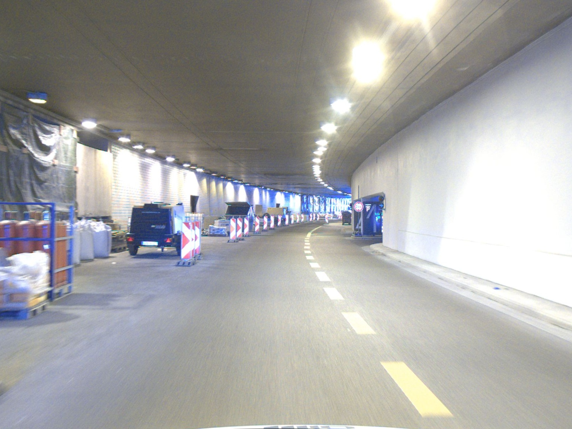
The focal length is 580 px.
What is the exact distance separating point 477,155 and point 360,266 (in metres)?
4.85

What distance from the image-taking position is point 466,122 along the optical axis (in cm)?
1399

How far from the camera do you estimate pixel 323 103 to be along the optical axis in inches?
631

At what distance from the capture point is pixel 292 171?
43449 millimetres

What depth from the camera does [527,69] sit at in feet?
34.7

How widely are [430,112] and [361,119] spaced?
8.13ft

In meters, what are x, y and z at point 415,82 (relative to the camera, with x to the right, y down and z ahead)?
(3.00, -2.92, 13.43)

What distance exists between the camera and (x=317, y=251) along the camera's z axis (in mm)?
23341

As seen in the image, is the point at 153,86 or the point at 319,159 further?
the point at 319,159

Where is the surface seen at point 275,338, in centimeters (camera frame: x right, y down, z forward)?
(-12, 145, 709)

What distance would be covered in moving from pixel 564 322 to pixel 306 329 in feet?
11.9

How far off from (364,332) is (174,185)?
1180 inches

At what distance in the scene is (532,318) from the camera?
857cm

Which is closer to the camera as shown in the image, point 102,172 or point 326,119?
point 326,119

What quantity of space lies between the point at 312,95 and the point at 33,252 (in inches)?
322

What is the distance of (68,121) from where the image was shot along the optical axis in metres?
19.1

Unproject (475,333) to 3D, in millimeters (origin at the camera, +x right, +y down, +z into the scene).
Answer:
(2439, 1460, 7482)

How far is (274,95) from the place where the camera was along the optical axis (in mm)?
15217

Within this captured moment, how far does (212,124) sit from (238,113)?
7.61 ft

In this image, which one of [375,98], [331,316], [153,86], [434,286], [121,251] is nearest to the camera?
[331,316]

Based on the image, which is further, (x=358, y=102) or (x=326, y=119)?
(x=326, y=119)

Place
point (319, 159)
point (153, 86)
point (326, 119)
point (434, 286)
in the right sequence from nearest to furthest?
point (434, 286)
point (153, 86)
point (326, 119)
point (319, 159)

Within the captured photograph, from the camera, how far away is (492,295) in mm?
10710
